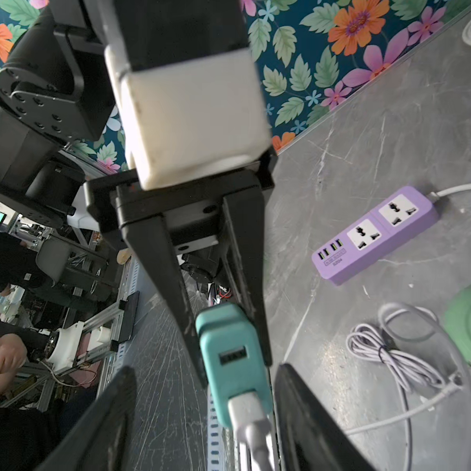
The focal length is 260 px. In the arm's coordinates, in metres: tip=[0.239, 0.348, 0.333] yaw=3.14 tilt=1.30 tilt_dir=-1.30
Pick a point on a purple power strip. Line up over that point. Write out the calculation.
Purple power strip: pixel (406, 214)
Spot straight below the gripper: (253, 396)
Error right in the picture ≈ 0.093 m
Error up in the picture ≈ 0.217 m
Picture right, in the arm's axes = (cos(yaw), sin(yaw)) = (cos(3.14), sin(3.14)) = (-1.000, 0.002)
Picture up, in the arm's axes = (-sin(yaw), cos(yaw)) = (-0.002, -1.000)
Move = error right × picture right + error up × picture up = 0.093 × (-1.000, 0.002) + 0.217 × (-0.002, -1.000) = (-0.093, -0.217) m
New position = tip + move = (0.239, 0.348) + (-0.093, -0.217) = (0.146, 0.131) m
Distance to move = √((-0.093)² + (-0.217)²) = 0.236 m
Lined up already (within 0.02 m)? 0.236 ≥ 0.02, so no
